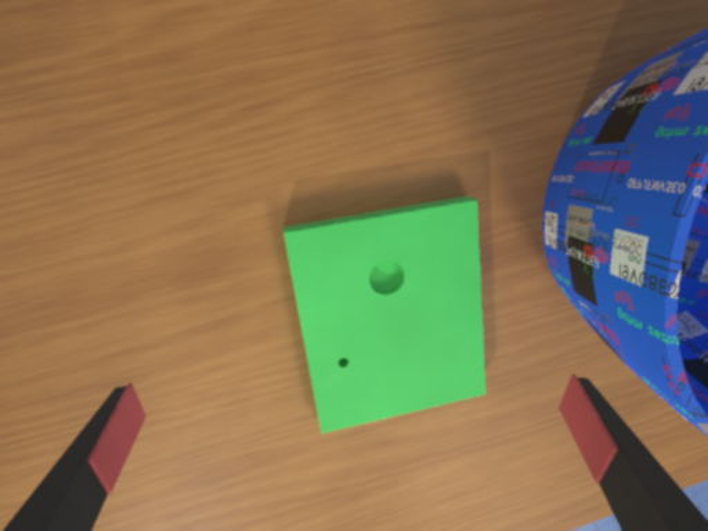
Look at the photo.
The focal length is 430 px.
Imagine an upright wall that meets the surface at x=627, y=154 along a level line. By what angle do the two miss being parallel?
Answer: 10 degrees
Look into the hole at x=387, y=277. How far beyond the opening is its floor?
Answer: 0.4 centimetres
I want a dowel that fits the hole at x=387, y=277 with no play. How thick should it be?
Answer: 1.6 centimetres
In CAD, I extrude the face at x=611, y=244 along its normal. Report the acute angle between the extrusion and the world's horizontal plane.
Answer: 9 degrees
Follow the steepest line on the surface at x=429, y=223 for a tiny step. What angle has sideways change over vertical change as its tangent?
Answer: 90 degrees
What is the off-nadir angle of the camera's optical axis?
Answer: 20 degrees
